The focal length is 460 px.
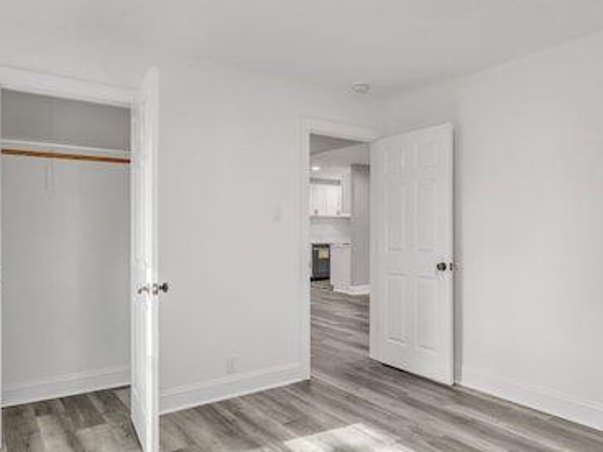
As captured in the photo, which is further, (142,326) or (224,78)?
(224,78)

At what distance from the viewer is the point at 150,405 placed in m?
2.38

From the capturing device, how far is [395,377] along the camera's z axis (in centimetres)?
393

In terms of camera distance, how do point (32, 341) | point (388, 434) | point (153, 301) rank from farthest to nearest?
1. point (32, 341)
2. point (388, 434)
3. point (153, 301)

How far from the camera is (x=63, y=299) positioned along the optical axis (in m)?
3.47

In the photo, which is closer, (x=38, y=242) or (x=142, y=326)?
(x=142, y=326)

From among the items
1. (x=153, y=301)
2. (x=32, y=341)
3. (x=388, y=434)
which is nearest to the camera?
(x=153, y=301)

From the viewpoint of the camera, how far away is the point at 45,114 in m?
3.85

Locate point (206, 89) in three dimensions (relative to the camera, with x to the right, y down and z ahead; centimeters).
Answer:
(-70, -99, 340)

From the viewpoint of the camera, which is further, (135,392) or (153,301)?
(135,392)

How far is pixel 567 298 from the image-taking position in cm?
312

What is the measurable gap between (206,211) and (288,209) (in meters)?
0.73

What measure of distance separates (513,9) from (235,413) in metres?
3.02

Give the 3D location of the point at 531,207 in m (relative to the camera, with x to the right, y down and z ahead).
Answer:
(1.62, -0.12, 3.33)

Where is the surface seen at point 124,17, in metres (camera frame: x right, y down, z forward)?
(-1.05, -1.22, 2.73)

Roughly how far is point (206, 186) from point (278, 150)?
0.71 meters

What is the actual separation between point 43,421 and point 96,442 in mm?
542

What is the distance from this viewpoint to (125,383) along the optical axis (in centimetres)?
365

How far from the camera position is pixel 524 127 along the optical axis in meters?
3.37

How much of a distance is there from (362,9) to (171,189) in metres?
1.68

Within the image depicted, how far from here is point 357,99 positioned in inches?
167

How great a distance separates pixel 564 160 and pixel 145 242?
274 centimetres

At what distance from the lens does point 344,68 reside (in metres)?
3.60
